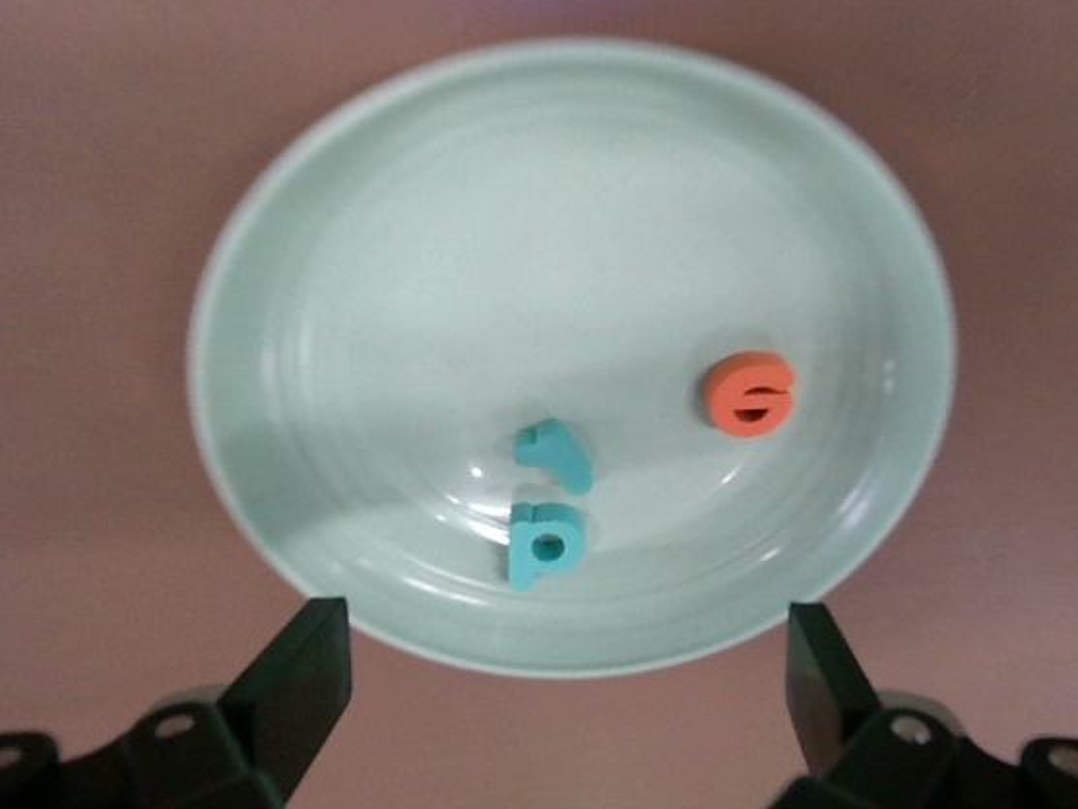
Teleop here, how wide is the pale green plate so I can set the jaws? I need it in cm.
Around 19.2cm
